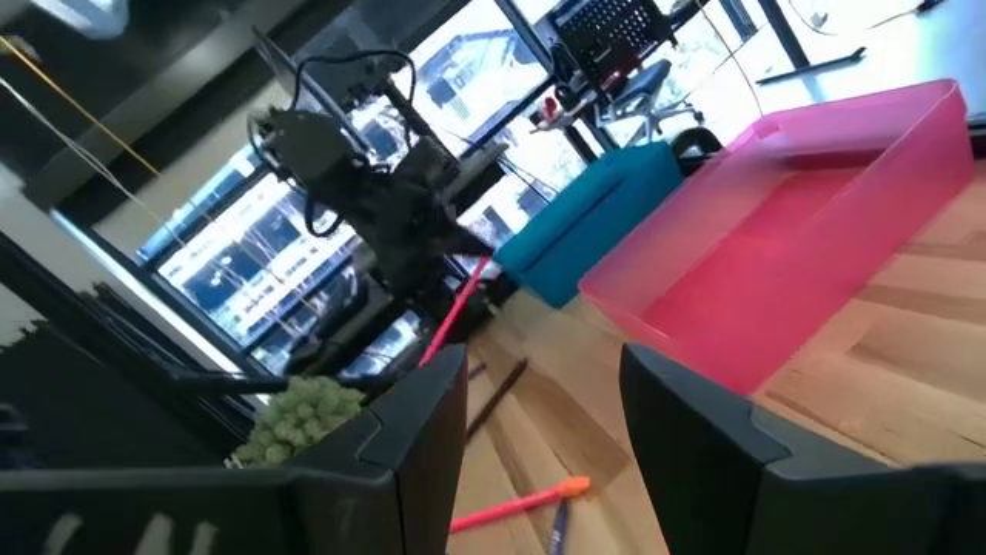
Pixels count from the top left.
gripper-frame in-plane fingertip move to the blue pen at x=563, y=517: Right 1.2 inches and down 8.9 inches.
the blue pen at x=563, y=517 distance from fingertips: 11.3 inches.
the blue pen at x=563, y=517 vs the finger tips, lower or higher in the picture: Lower.
